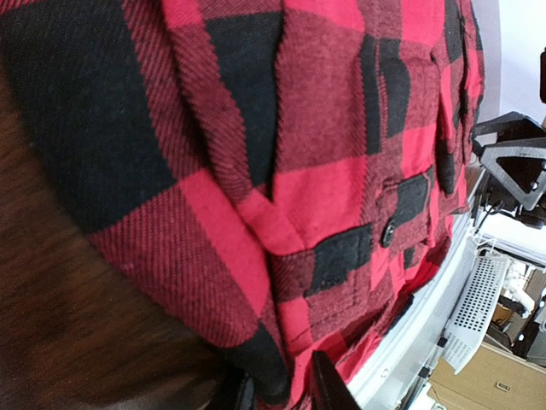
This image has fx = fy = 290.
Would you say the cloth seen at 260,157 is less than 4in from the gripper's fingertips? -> yes
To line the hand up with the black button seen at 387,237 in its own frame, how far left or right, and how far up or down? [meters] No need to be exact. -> right by 0.04m, up by 0.03m
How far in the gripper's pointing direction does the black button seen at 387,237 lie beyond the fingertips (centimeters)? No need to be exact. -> 4cm
